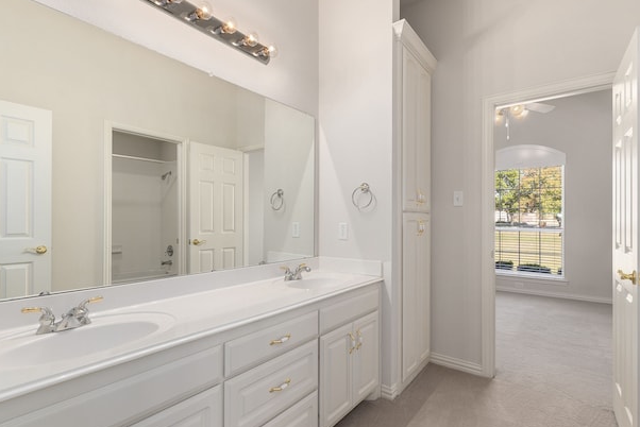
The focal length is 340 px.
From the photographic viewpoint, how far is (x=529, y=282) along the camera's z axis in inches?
214

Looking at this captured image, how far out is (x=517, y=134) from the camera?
18.2 ft

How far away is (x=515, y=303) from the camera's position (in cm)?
487

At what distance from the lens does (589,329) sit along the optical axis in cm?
370

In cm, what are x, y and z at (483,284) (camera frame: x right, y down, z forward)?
(126, 55, 260)

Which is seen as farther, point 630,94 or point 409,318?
point 409,318

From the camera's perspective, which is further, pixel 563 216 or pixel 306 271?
pixel 563 216

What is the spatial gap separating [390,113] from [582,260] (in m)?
4.60

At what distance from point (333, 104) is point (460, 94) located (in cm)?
109

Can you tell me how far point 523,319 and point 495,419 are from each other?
98.8 inches

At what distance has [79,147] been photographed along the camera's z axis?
135cm

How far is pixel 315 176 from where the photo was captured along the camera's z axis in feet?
8.38

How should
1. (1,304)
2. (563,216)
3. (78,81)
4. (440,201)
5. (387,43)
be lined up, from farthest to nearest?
(563,216)
(440,201)
(387,43)
(78,81)
(1,304)

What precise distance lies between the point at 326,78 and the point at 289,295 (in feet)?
5.56

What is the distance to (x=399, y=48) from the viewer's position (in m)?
2.30

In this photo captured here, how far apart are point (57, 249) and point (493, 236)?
267 centimetres

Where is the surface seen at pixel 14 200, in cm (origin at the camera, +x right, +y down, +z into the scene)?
(-107, -5, 117)

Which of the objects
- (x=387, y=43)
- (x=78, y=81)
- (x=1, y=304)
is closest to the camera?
(x=1, y=304)

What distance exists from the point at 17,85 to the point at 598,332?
5.00 meters

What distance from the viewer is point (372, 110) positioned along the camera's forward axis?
232 cm

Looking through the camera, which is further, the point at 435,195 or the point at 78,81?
the point at 435,195

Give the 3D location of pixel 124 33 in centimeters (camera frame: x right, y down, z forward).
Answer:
(-85, -78, 147)

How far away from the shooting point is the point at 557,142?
17.0 ft
